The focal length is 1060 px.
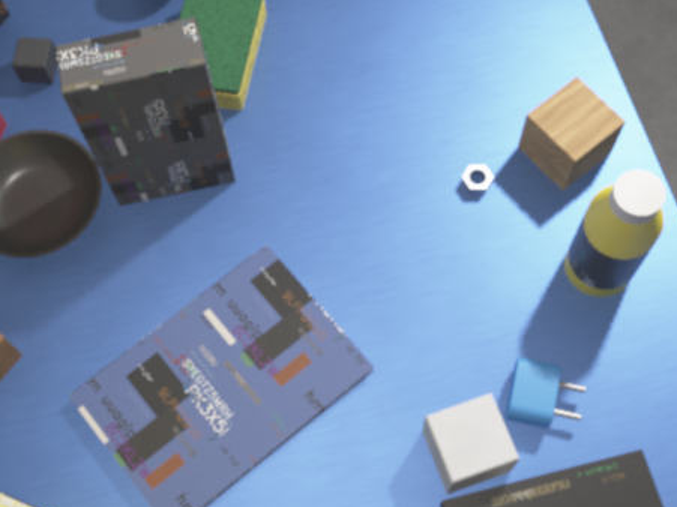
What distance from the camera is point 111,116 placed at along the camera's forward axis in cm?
65.9

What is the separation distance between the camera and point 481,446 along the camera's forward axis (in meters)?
0.657

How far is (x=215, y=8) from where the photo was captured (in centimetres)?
80.1

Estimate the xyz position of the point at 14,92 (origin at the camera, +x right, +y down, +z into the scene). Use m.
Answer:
(-0.252, -0.126, 0.813)

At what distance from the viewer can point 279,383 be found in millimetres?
710

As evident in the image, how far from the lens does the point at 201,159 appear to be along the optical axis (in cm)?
73.6

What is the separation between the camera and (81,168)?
77.3 centimetres

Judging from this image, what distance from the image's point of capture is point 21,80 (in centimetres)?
81.2

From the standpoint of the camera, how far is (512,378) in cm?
71.0

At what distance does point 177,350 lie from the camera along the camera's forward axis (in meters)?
0.720
